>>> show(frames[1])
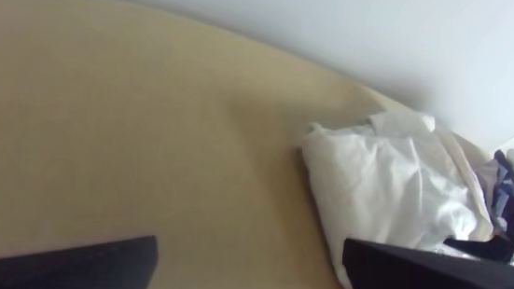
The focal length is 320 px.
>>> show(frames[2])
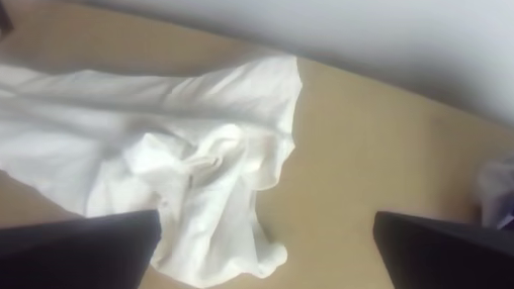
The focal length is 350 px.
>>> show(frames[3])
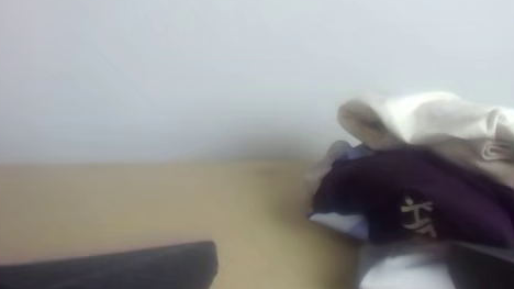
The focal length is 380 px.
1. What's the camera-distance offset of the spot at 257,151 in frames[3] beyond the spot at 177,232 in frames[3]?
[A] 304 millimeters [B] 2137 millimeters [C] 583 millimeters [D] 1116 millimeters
[A] 304 millimeters
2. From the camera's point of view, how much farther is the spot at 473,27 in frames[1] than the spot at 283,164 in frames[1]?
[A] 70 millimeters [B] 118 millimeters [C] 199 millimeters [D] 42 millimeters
[C] 199 millimeters
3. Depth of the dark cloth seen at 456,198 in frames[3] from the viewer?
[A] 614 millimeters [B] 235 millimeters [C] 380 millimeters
[B] 235 millimeters
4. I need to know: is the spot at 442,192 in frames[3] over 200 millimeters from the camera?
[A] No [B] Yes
[B] Yes
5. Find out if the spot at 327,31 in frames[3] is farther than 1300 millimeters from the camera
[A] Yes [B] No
[B] No
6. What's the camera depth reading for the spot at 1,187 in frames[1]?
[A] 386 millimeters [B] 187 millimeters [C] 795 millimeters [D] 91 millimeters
[B] 187 millimeters
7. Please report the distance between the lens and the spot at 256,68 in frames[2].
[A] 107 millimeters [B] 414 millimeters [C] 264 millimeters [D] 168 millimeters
[B] 414 millimeters
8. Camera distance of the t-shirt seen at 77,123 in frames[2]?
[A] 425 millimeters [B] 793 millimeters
[A] 425 millimeters
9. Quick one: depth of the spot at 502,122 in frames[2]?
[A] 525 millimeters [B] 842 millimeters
[A] 525 millimeters
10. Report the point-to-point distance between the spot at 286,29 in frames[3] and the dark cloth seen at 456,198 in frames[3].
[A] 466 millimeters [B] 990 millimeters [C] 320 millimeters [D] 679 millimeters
[A] 466 millimeters
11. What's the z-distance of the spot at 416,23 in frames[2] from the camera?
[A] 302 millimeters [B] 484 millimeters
[B] 484 millimeters
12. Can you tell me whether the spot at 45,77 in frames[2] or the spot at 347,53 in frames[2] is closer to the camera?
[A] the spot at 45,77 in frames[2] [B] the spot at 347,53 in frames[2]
[A] the spot at 45,77 in frames[2]
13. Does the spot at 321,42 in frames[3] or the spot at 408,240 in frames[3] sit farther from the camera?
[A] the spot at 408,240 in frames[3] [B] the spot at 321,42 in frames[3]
[B] the spot at 321,42 in frames[3]
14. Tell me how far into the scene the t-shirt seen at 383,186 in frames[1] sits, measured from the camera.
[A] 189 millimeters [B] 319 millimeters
[B] 319 millimeters
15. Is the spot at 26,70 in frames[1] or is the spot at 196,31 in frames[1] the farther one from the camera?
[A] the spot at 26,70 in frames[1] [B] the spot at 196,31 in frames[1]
[B] the spot at 196,31 in frames[1]
